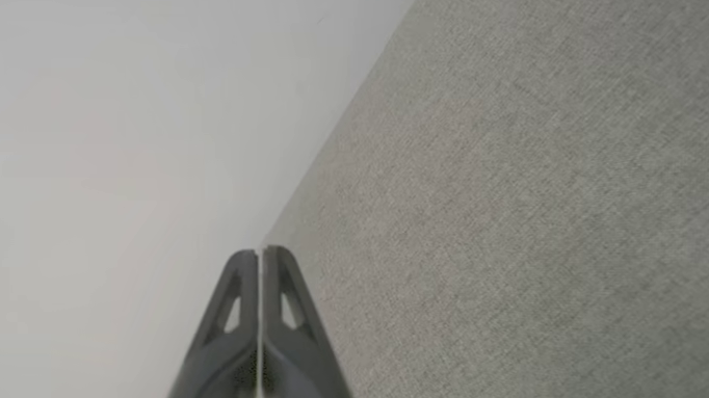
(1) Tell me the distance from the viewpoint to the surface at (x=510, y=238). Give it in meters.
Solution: 0.220
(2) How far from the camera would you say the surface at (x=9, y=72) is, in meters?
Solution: 0.420
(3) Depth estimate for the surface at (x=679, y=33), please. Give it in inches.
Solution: 7.5
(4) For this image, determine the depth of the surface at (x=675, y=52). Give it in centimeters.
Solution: 18.9
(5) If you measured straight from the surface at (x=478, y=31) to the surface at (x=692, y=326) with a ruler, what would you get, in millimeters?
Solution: 184
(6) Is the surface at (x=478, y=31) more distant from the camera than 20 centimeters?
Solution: Yes
